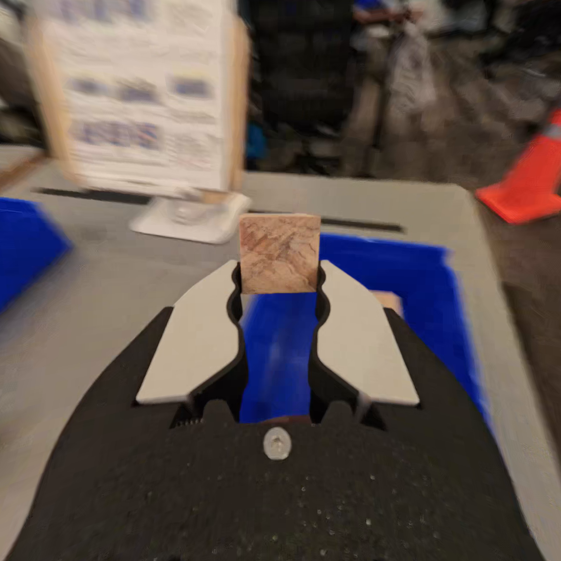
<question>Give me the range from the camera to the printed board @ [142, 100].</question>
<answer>33.5 cm</answer>
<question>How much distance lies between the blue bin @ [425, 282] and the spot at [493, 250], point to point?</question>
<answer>139.4 cm</answer>
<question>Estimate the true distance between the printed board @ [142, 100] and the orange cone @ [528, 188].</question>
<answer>184.6 cm</answer>
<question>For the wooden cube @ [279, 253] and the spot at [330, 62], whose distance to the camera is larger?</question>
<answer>the spot at [330, 62]</answer>
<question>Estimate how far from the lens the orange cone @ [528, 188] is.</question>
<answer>129.3 cm</answer>
